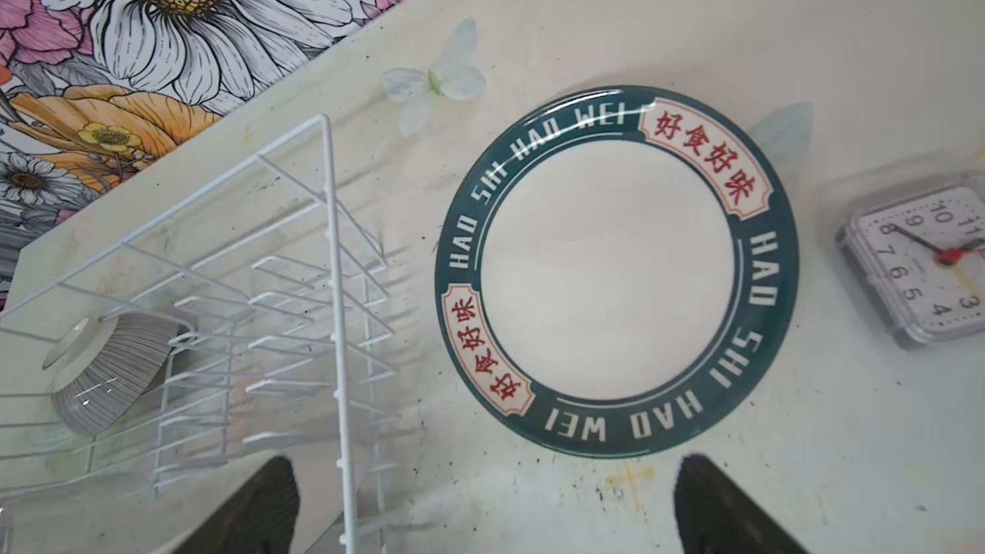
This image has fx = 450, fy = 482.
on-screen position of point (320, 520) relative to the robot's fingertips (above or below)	Below
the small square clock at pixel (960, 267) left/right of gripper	Right
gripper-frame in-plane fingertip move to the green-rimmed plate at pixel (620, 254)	84 mm right / 48 mm down
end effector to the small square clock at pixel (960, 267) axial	94 mm
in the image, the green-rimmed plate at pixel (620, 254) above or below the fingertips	Above
